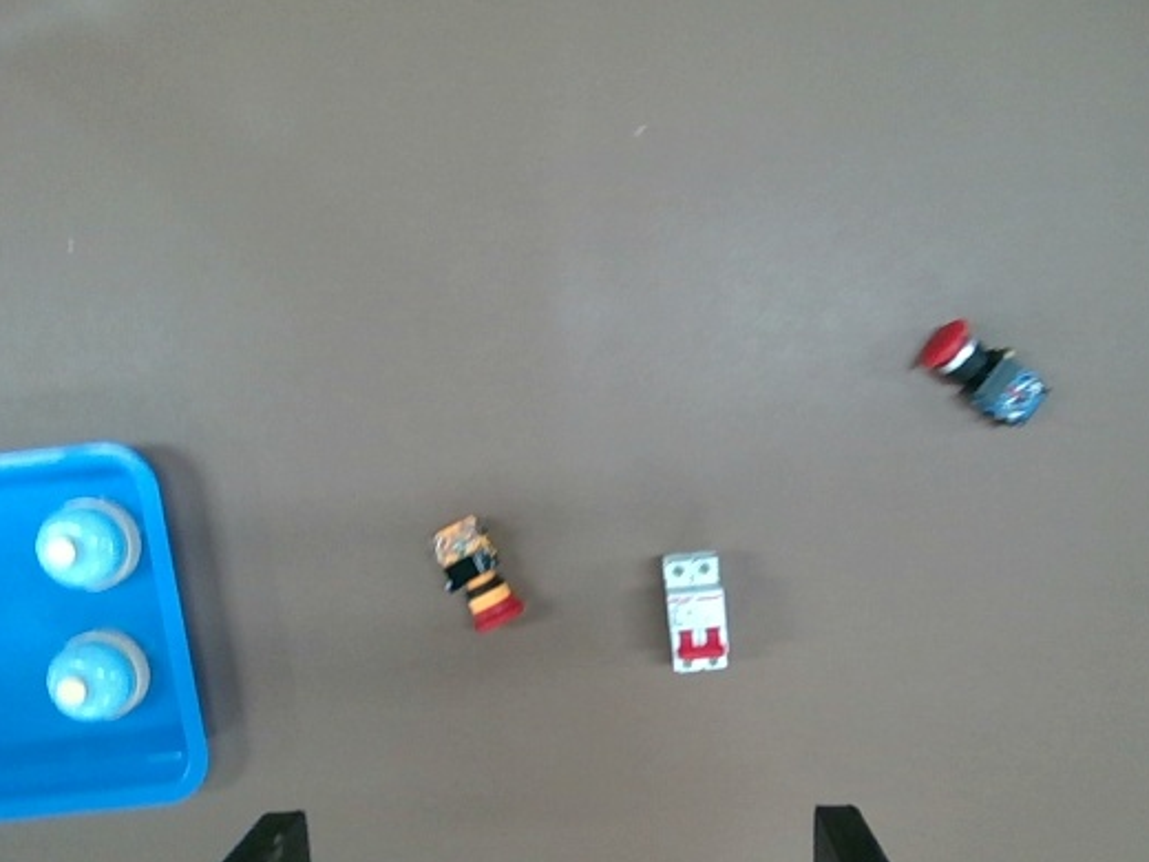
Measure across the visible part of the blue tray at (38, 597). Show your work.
Physical span ≈ 26.7 cm
Opposite edges: (23, 451), (60, 812)
Span in the image = √((60 - 23)² + (812 - 451)²) = 363 px
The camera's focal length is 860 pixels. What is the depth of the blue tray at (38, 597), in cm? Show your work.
Distance from the camera = focal length · physical span / span in the image = 860 · 26.7 / 363 = 63.3 cm
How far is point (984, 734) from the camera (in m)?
0.624
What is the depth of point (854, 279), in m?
0.583
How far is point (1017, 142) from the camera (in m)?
0.567
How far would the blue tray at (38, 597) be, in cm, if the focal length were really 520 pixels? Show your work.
Distance from the camera = focal length · physical span / span in the image = 520 · 26.7 / 363 = 38.2 cm
